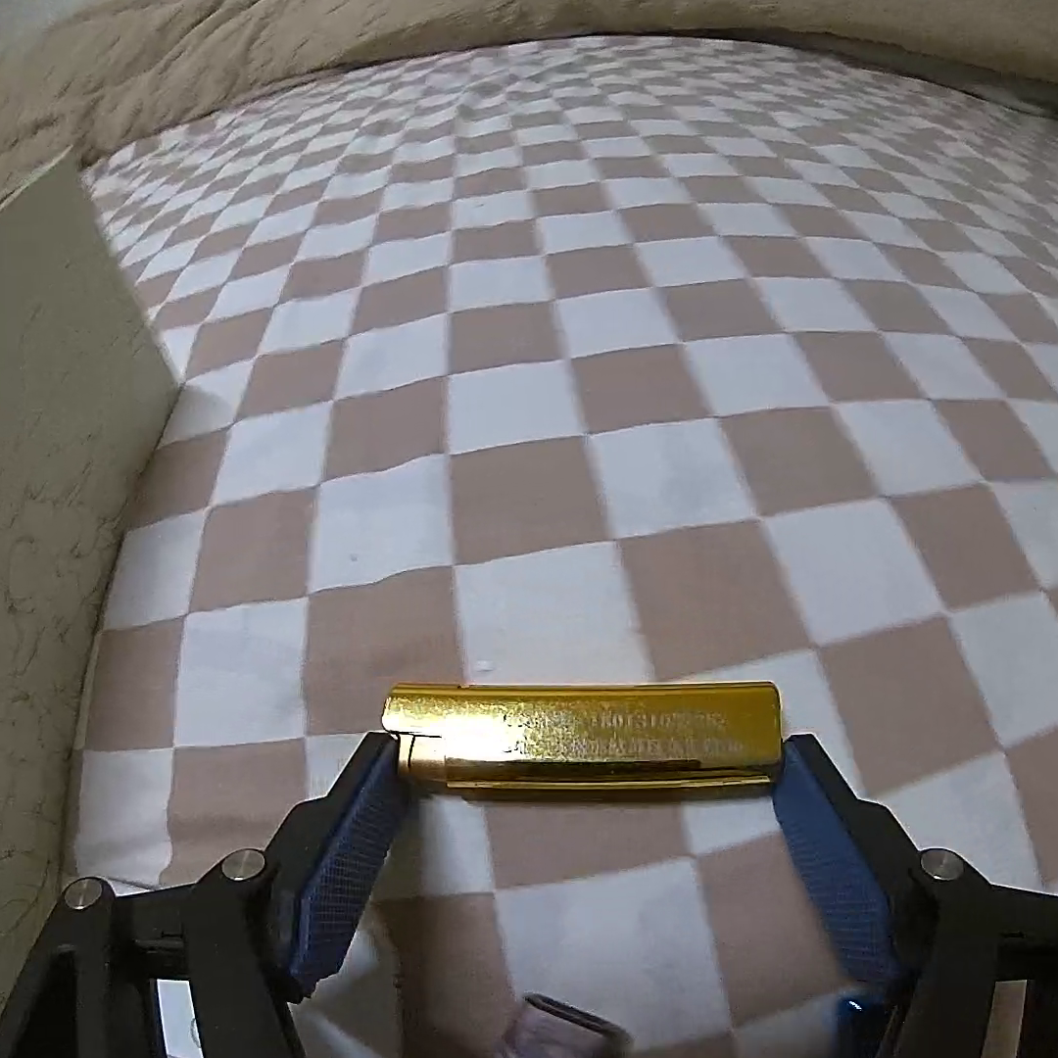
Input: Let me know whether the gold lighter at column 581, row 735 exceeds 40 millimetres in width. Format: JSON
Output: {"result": false}
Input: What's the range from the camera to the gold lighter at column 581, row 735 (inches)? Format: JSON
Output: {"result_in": 4.7}
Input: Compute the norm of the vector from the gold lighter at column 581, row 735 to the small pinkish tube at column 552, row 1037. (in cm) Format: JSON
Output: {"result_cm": 6.5}
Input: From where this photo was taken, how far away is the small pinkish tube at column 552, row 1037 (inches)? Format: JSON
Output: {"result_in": 3.8}
